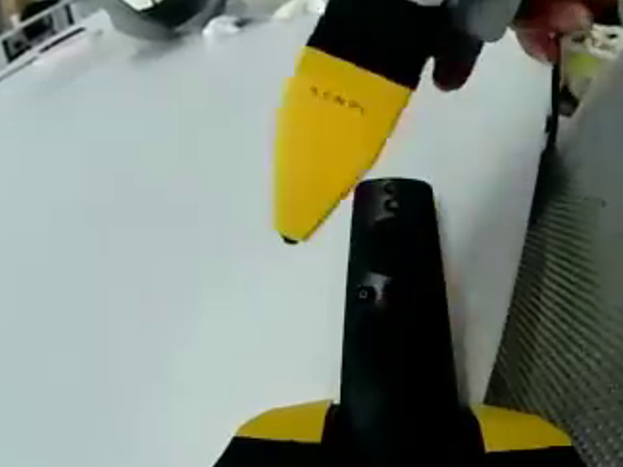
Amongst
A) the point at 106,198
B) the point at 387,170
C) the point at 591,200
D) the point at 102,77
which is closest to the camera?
the point at 591,200

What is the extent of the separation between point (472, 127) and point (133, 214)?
0.216 m

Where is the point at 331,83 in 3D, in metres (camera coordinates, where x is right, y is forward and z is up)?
(0.003, 0.083, 0.032)

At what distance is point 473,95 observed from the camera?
0.264 meters

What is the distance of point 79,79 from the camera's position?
45.5 centimetres

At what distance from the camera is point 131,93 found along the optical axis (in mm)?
368

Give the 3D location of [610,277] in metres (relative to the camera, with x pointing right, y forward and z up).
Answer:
(0.111, 0.122, -0.019)

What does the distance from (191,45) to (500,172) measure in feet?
1.309

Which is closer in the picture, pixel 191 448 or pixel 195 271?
pixel 191 448

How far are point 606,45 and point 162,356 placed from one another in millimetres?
996

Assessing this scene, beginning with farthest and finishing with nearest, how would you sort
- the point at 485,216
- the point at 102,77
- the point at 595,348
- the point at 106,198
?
the point at 102,77 > the point at 106,198 > the point at 485,216 > the point at 595,348

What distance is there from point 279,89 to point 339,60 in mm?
246

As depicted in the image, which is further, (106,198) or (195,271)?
(106,198)

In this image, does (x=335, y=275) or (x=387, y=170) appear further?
(x=387, y=170)

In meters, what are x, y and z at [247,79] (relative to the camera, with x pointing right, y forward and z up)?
(-0.061, 0.336, 0.131)

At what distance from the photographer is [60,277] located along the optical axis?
203 millimetres

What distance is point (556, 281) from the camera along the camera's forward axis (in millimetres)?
151

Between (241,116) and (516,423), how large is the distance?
0.866 ft

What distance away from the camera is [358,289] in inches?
5.63

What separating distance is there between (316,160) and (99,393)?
14.3 cm

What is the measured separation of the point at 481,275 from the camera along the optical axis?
160 millimetres

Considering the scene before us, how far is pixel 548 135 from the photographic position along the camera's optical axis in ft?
0.715

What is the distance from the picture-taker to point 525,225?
0.174m
